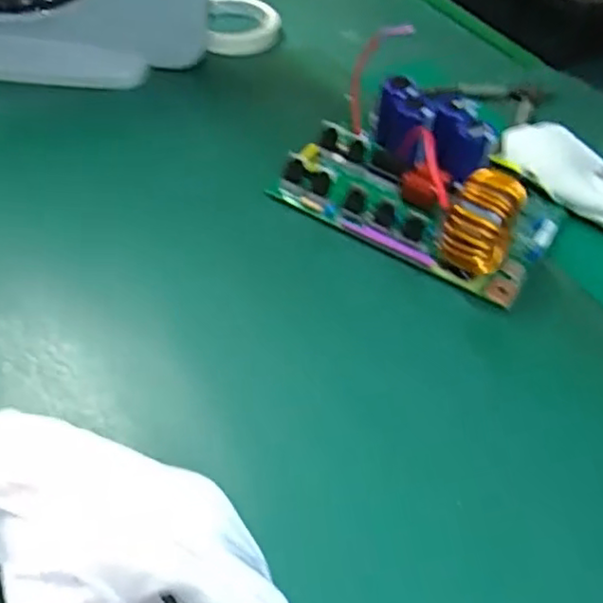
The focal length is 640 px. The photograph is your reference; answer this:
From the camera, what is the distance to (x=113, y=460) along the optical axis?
267 mm

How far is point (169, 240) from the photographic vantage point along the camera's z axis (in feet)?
1.672

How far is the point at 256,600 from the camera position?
0.746 ft

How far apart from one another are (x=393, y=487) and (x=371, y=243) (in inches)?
6.73

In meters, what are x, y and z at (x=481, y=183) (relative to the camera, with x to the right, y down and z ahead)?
(0.116, -0.076, 0.416)

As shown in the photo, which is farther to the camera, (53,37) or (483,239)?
(53,37)

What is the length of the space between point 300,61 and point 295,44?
0.052 meters

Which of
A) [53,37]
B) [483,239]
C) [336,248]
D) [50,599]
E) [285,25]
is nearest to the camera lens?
[50,599]

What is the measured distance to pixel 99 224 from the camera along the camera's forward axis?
0.507m

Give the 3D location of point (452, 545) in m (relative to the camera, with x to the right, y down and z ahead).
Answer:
(0.092, 0.148, 0.389)

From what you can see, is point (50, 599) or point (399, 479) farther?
point (399, 479)

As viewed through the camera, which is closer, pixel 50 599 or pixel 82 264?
pixel 50 599

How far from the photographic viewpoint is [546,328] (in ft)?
1.400

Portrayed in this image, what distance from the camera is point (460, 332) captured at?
434mm

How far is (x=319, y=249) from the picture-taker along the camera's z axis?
18.75 inches

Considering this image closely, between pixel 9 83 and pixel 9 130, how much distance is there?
0.066 meters

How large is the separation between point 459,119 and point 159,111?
25.9 centimetres

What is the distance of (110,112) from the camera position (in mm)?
566

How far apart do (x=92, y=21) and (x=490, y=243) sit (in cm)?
41.5

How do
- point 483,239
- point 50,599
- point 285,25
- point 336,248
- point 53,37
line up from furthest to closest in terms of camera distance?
point 285,25, point 53,37, point 336,248, point 483,239, point 50,599

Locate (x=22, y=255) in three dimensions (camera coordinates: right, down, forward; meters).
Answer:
(-0.214, -0.035, 0.492)

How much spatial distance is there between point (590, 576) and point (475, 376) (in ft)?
0.431

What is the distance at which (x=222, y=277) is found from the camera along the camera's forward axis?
0.502 m
